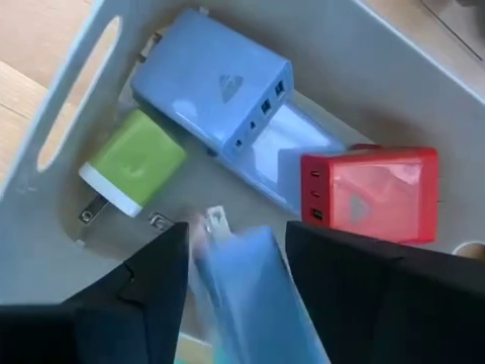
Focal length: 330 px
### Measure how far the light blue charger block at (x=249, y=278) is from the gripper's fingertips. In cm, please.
The gap between the jaw tips and the light blue charger block at (x=249, y=278) is about 1.7 centimeters.

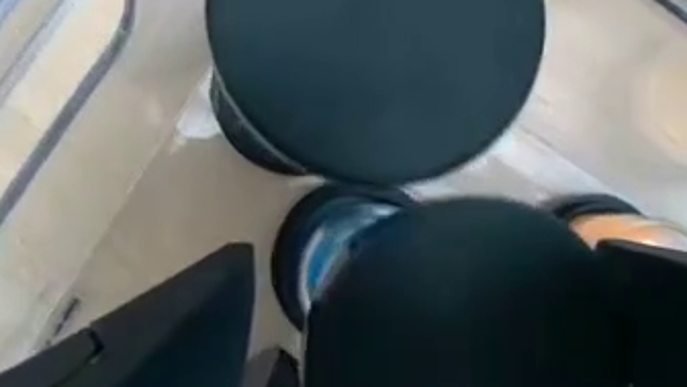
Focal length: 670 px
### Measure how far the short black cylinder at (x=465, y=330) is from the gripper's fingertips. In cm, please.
The gap between the jaw tips and the short black cylinder at (x=465, y=330) is about 2.2 centimeters.

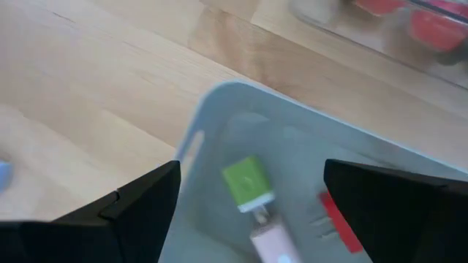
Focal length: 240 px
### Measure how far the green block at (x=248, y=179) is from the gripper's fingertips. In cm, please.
The gap between the jaw tips and the green block at (x=248, y=179) is about 8.3 centimeters.

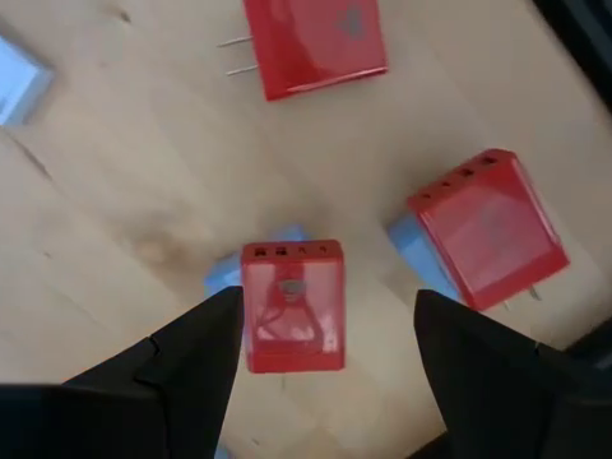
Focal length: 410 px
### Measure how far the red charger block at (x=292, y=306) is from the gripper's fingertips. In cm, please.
The gap between the jaw tips and the red charger block at (x=292, y=306) is about 7.3 centimeters.

